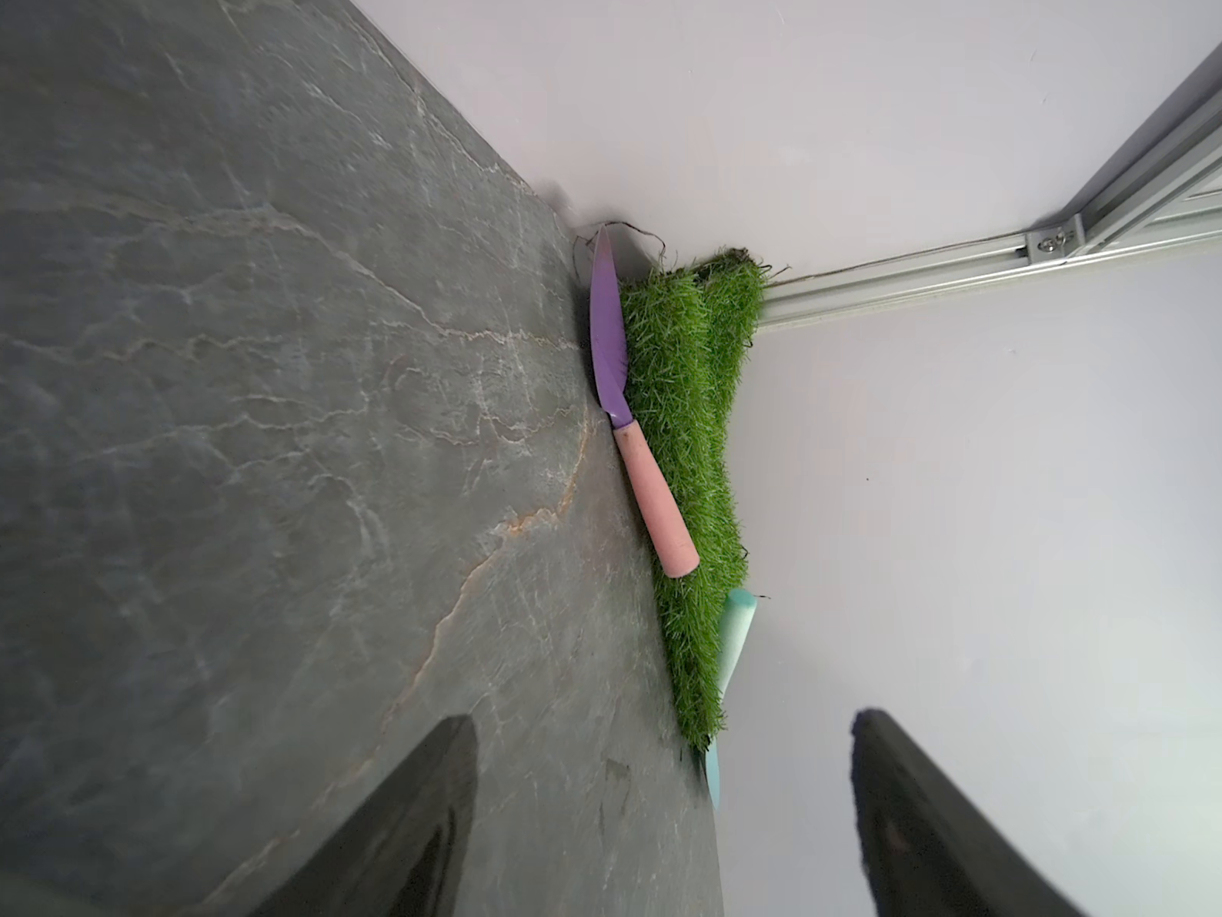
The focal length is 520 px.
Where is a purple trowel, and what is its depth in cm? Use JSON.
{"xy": [606, 318], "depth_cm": 31.7}
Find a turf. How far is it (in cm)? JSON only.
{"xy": [693, 309], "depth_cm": 34.1}
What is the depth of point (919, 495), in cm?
52.1
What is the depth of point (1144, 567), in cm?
47.5
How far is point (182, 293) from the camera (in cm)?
10.0
